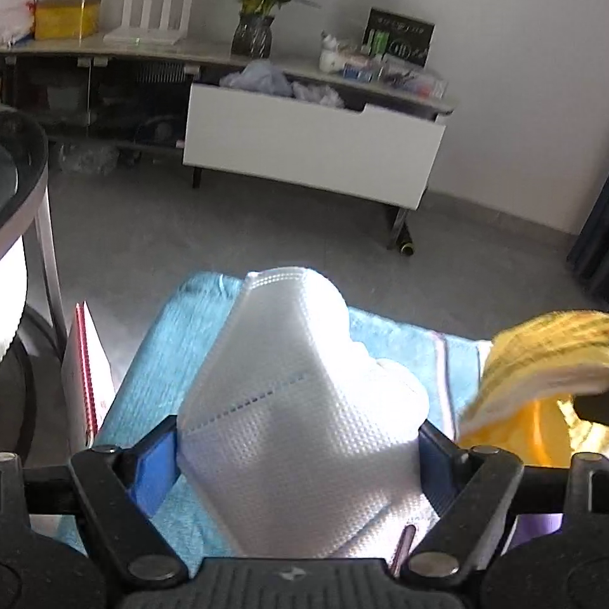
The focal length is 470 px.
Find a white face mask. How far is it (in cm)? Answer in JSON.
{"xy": [296, 429], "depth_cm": 12.1}
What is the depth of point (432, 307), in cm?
118.0
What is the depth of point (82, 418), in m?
0.570
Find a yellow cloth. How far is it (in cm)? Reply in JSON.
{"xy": [560, 355], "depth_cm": 16.6}
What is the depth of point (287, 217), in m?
1.361
